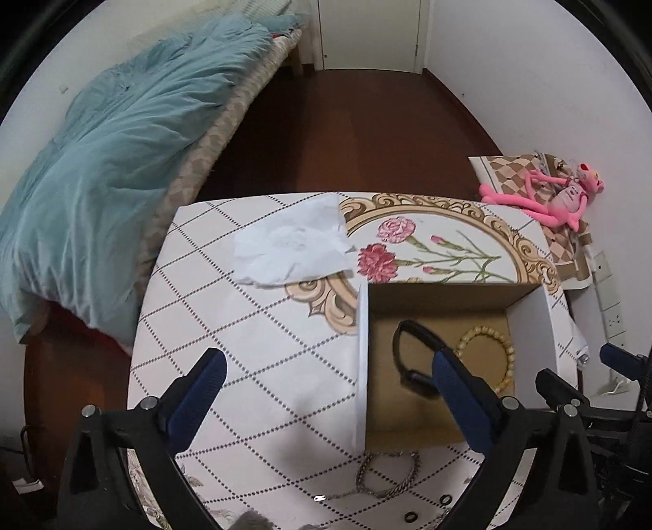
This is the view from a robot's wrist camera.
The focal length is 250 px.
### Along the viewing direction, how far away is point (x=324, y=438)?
0.189 m

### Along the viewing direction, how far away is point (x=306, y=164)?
0.982 m

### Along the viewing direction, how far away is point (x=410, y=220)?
0.283 m

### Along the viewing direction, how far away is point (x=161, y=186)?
0.307 m

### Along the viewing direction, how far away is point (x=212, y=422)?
0.195 m

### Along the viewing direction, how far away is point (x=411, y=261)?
0.259 m

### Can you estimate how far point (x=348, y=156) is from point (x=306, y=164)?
0.184 m

